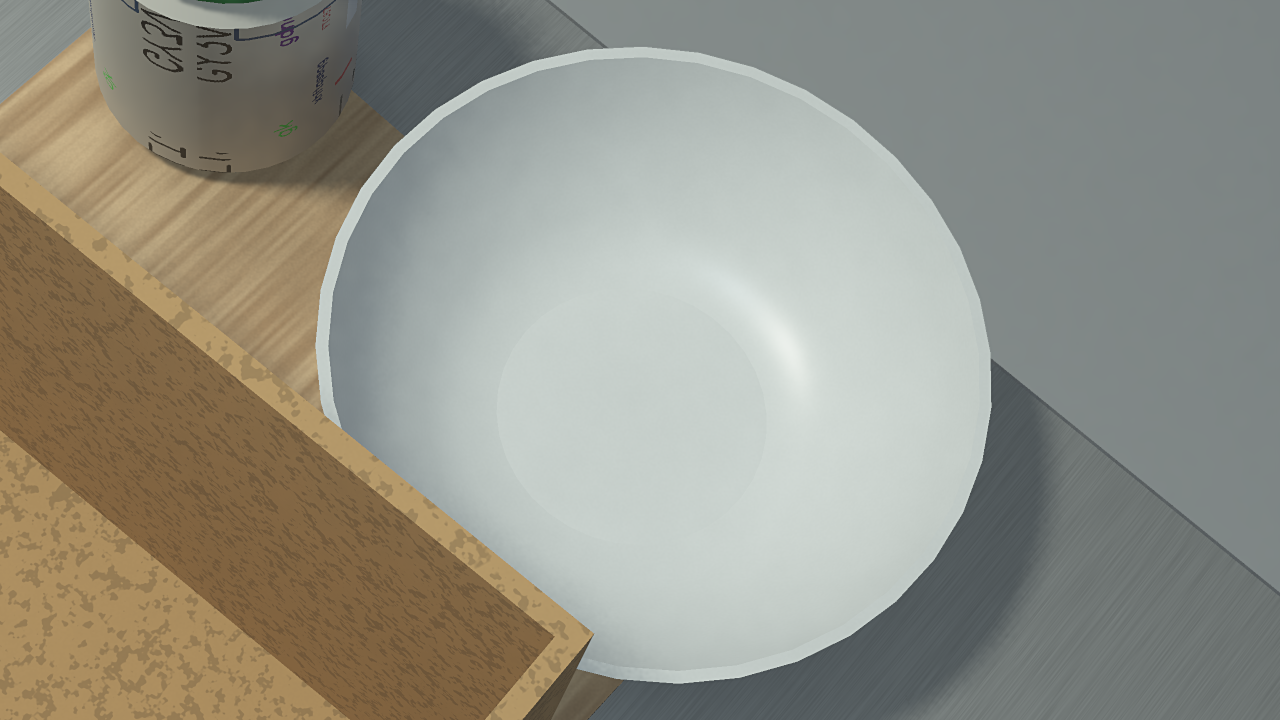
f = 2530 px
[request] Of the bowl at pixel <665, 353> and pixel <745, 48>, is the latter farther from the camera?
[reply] Yep
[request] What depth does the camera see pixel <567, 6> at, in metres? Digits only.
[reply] 1.76
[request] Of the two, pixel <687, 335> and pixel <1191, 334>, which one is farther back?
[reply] pixel <1191, 334>
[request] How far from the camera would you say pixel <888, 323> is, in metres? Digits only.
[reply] 0.65
